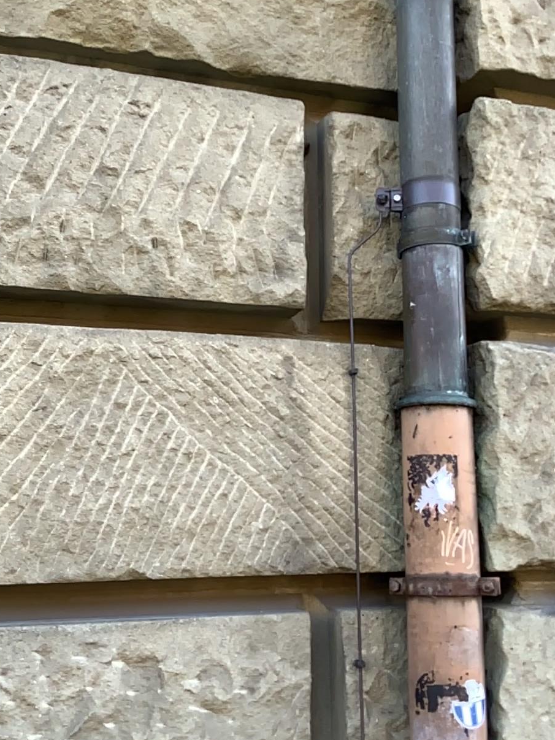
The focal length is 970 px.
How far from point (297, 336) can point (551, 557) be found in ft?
2.11

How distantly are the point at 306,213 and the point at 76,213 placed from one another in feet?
1.51

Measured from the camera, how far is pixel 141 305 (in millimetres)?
1914

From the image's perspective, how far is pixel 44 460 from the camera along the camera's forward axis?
1.69m

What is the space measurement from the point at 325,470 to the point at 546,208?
70 cm

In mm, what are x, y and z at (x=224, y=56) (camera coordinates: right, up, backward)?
(-110, 646, -1985)

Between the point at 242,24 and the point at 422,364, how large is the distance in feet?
2.61

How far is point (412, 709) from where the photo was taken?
5.93 ft

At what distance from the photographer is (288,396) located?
6.05ft

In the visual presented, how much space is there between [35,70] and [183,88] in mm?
280

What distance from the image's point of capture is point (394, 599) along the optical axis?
1.86 metres

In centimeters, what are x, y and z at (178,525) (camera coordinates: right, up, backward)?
(-17, -27, -175)

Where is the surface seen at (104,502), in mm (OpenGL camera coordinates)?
(-298, -228, -1714)

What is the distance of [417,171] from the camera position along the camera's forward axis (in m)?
1.95

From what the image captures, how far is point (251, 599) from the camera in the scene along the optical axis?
1.80 metres

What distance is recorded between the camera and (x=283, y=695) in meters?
1.77

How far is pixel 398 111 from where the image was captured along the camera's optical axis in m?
1.97
